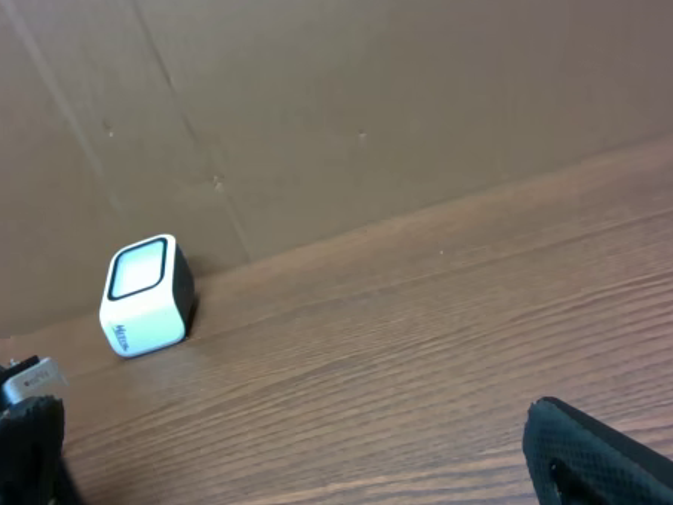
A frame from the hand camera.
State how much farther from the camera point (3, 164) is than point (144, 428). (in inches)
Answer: 7.3 in
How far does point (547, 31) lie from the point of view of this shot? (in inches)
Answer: 21.8 in
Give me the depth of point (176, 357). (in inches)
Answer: 19.8 in
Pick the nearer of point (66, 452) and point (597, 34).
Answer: Point (66, 452)
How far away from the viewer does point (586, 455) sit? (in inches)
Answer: 3.1 in
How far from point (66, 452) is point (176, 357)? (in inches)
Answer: 5.3 in
